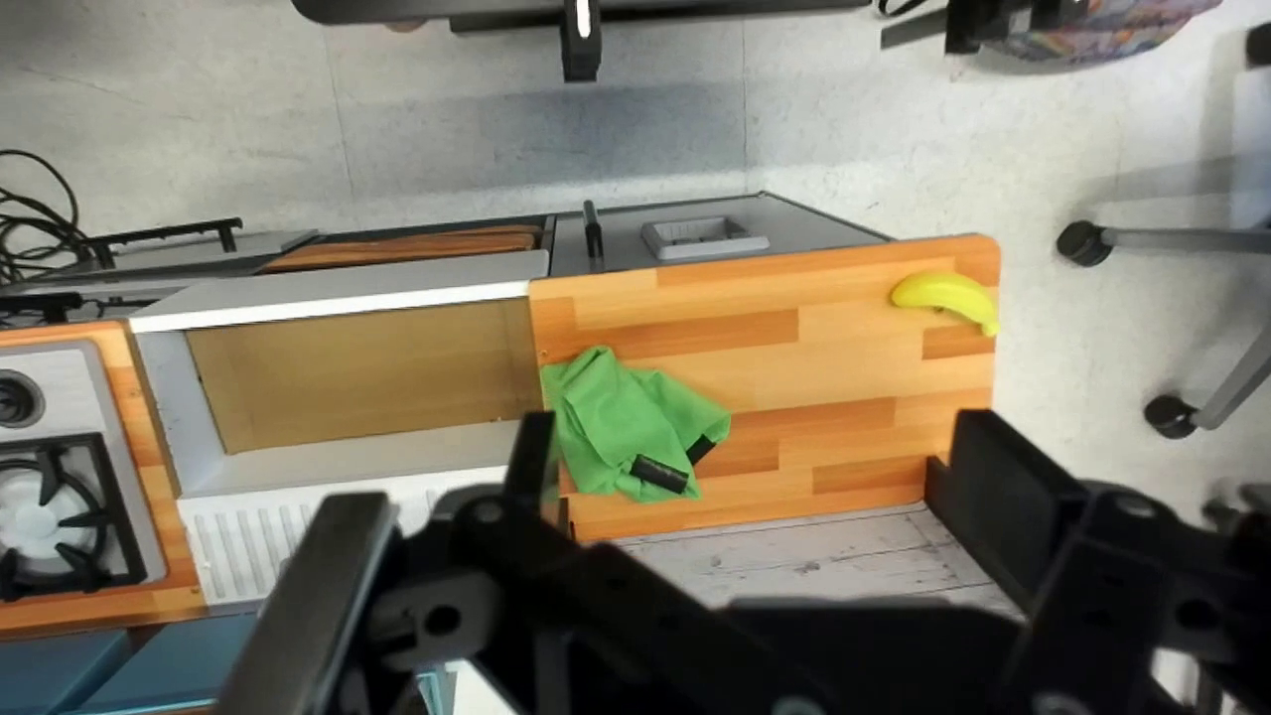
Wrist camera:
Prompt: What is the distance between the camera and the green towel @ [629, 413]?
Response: 58.6 centimeters

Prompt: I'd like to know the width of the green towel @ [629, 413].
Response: 13.2 centimeters

